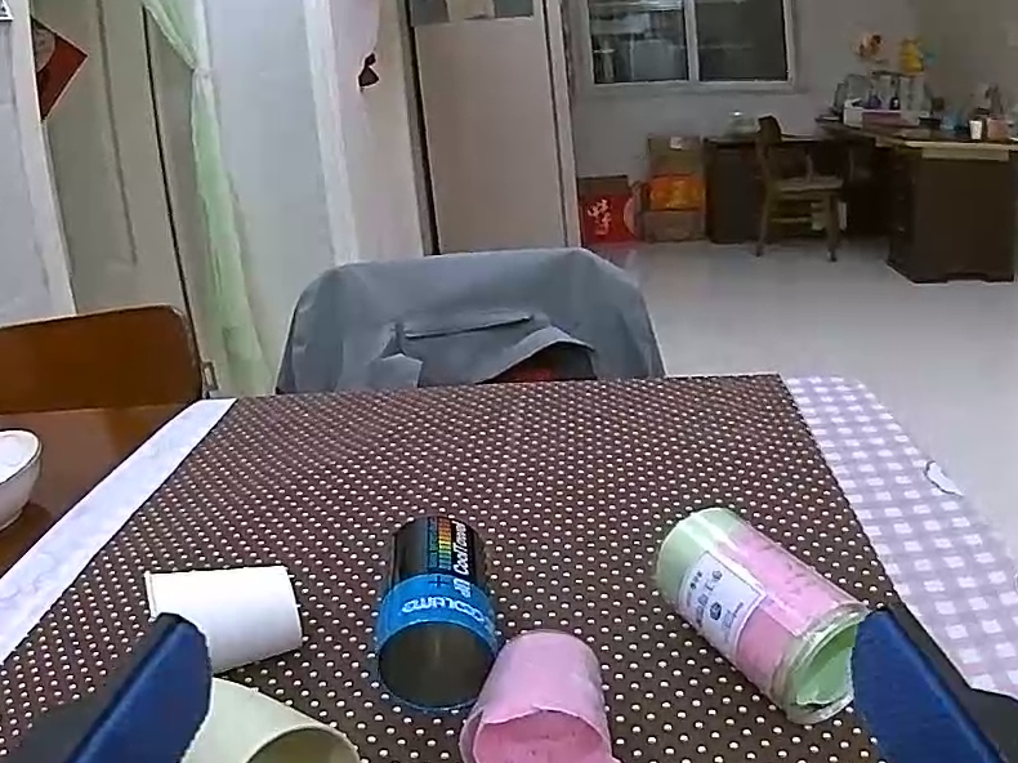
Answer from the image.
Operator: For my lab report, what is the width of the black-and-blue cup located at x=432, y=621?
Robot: 6.7 centimeters
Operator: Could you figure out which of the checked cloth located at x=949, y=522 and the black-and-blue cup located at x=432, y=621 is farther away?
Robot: the checked cloth
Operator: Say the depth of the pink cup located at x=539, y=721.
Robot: 34.6 centimeters
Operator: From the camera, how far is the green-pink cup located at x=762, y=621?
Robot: 37.4 centimeters
